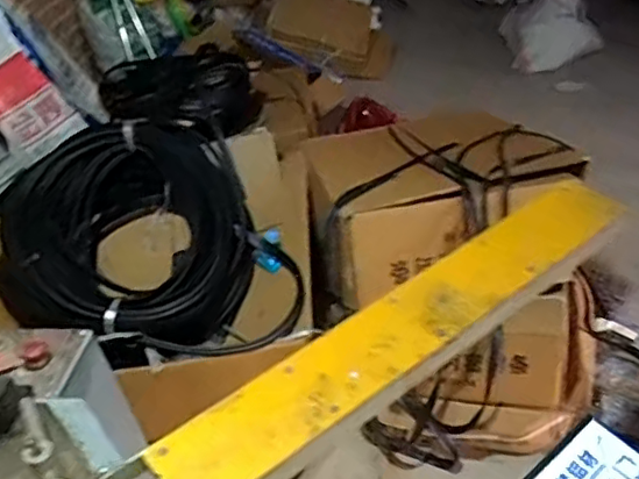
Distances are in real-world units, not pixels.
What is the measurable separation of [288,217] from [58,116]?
2.810ft

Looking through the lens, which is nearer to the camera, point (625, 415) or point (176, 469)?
point (176, 469)

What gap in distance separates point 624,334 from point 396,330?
142.3 centimetres

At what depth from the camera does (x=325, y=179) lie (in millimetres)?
1719

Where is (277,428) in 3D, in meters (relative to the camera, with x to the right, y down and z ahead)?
(-0.047, 0.217, 0.760)

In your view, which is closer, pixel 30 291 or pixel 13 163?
pixel 30 291

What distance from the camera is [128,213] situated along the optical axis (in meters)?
1.90

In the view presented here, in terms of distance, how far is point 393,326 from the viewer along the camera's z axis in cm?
86.8

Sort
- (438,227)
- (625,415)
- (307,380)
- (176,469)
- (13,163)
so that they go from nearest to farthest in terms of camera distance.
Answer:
(176,469) → (307,380) → (438,227) → (625,415) → (13,163)

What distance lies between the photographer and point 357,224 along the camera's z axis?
144.5 centimetres

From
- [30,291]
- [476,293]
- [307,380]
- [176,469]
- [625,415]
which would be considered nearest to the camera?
[176,469]

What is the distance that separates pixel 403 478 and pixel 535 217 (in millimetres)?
1025

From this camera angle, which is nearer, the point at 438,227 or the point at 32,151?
the point at 438,227

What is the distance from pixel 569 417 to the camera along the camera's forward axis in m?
1.64

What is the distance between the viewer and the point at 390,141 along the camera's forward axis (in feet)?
5.86

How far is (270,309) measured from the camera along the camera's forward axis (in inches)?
69.95

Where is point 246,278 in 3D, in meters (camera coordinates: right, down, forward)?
(-0.189, 0.104, 1.776)

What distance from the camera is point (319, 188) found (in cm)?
177.9

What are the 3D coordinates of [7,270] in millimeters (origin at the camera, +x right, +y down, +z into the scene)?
(-722, 74, 1626)

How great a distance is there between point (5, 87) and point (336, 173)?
1.20 m

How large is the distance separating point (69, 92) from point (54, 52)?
0.505 ft

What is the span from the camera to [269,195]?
1.98 m

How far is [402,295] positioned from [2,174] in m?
1.72
